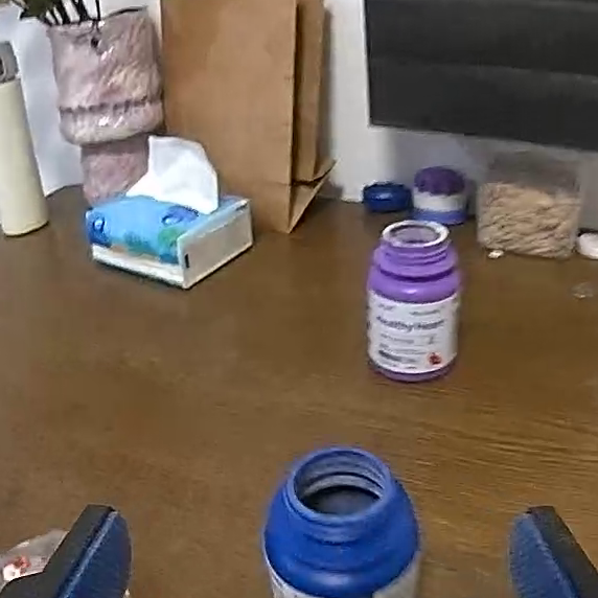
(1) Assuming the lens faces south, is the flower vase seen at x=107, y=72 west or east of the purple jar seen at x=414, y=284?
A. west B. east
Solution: B.
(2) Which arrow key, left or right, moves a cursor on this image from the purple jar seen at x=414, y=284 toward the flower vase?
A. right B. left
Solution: B.
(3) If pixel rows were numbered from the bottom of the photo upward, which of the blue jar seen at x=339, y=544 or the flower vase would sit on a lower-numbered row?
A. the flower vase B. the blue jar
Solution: B.
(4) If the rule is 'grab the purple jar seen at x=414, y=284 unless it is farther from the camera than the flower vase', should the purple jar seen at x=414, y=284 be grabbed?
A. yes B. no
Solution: A.
